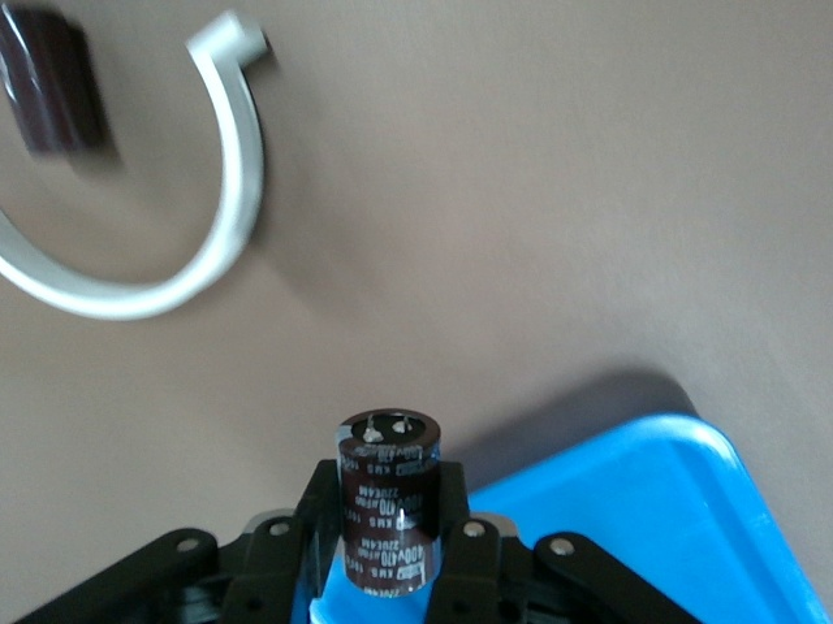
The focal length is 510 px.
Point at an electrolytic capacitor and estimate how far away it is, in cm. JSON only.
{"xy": [385, 519], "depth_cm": 13.5}
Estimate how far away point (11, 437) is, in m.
0.323
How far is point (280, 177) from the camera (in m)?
0.248
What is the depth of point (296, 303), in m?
0.270
